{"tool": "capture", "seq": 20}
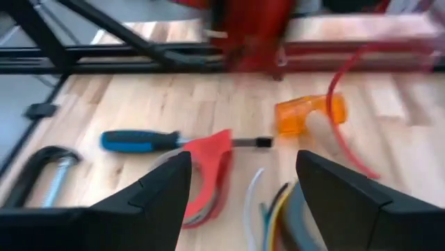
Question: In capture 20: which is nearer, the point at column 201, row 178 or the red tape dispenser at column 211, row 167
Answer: It's the red tape dispenser at column 211, row 167.

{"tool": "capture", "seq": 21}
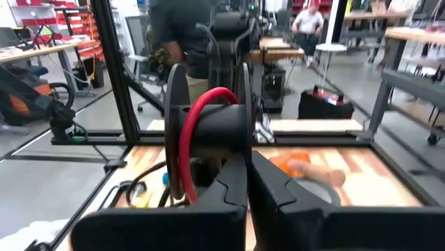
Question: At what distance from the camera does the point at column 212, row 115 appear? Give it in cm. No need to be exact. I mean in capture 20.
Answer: Roughly 38 cm.

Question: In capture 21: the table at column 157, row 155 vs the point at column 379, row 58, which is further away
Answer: The point at column 379, row 58, by depth.

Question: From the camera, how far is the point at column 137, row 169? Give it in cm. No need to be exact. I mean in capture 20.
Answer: The point at column 137, row 169 sits about 34 cm away.

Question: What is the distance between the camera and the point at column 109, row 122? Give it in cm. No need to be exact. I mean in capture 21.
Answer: Around 264 cm.

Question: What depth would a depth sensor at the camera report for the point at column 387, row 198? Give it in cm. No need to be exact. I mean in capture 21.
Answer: About 49 cm.

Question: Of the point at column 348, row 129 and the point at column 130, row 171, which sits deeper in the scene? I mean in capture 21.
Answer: The point at column 348, row 129.

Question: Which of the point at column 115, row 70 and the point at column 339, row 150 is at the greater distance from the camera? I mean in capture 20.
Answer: It would be the point at column 115, row 70.

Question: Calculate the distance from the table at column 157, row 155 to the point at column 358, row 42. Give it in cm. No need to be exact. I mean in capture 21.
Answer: ~580 cm

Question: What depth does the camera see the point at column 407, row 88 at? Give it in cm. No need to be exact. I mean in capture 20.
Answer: 38 cm, roughly.

